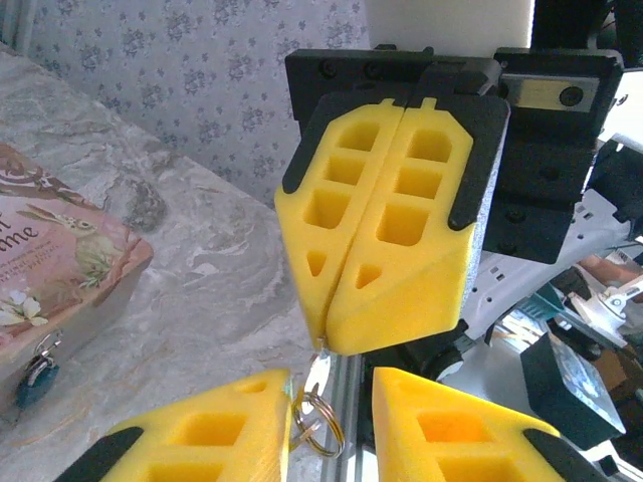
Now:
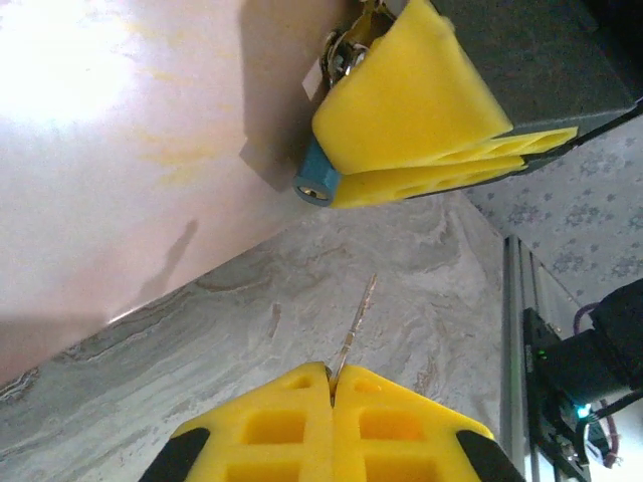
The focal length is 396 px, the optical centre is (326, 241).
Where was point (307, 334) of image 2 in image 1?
hidden
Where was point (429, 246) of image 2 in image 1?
[261, 304]
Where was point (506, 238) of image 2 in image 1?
hidden
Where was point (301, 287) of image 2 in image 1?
[120, 402]
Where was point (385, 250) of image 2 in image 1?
[210, 329]
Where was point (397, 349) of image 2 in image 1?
hidden
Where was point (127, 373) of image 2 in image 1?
out of view
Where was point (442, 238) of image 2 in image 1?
[277, 289]
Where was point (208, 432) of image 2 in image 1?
on the gripper
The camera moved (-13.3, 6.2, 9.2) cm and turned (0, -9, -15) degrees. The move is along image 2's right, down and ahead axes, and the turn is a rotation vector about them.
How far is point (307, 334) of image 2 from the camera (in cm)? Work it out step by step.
In image 1: hidden, so can't triangulate
Depth by eye ≈ 23.9 cm
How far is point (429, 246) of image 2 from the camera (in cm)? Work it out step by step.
In image 1: (261, 304)
Lens distortion: small
Corrected for the turn = (261, 304) rotated by (0, 9, 15) degrees = (309, 292)
Parallax in x = 309 − 429 = -120 px
Pixels from centre = 309 − 326 = -17 px
Depth = (focal length × move right − pixels from centre × move ahead) / parallax = (396 × (-13.3) − (-17) × 9.2) / (-120) = (-5266.8 − (-156.4)) / (-120) = -5110.4 / (-120) = 42.6 cm
